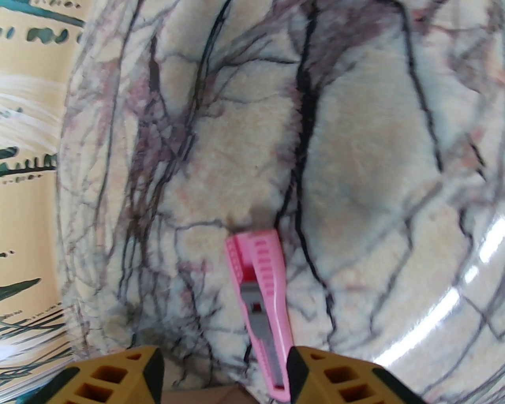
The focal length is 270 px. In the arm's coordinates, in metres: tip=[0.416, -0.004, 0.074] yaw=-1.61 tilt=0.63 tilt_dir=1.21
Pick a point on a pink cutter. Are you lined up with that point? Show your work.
Pink cutter: at (255, 257)
Spot straight below the gripper: (299, 263)
Offset right in the image ~ -0.023 m
Offset up in the image ~ 0.002 m
Image right, in the arm's axes = (cos(yaw), sin(yaw)) = (cos(-1.61), sin(-1.61)) = (-0.039, -0.999)
Image up, in the arm's axes = (-sin(yaw), cos(yaw)) = (0.999, -0.039)
Move = offset right * image right + offset up * image up = -0.023 * (-0.039, -0.999) + 0.002 * (0.999, -0.039) = (0.003, 0.023) m
Goal = tip + move = (0.416, -0.004) + (0.003, 0.023) = (0.419, 0.019) m
Distance to move = sqrt(0.003**2 + 0.023**2) = 0.023 m
Lined up (within 0.02 m)? 0.023 >= 0.02, so no
